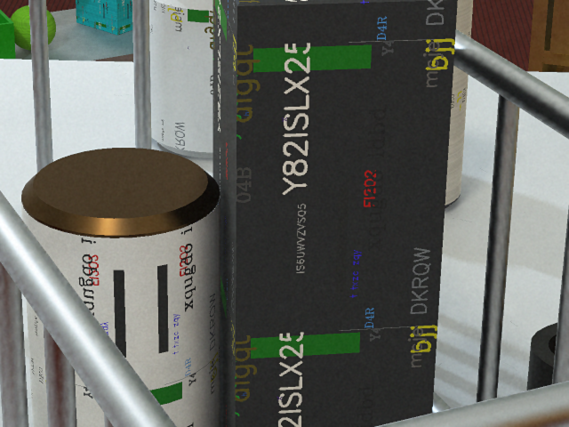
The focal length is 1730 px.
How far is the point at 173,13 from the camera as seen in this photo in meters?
0.869

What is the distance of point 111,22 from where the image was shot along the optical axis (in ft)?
7.561

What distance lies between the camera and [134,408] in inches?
14.76

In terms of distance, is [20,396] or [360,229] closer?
[20,396]

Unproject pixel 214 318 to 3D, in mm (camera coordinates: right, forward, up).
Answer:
(-24, 587, -36)

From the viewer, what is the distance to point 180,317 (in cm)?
56.9

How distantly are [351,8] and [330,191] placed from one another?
0.061m

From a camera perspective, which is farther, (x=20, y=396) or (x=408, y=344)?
(x=408, y=344)

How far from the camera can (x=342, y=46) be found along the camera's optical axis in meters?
0.533

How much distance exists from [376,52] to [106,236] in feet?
0.338

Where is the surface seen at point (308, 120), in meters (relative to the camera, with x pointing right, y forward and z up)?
(0.008, 0.542, 0.029)

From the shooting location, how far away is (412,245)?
566mm

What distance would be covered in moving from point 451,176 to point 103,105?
227 millimetres

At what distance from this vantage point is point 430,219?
56.3 cm

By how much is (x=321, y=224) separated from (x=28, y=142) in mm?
392

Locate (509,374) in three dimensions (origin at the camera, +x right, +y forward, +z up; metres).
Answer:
(0.092, 0.707, -0.066)

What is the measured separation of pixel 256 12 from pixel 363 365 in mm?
130

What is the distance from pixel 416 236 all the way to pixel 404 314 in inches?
1.14

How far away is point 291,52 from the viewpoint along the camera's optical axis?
532mm

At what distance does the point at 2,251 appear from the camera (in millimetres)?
450
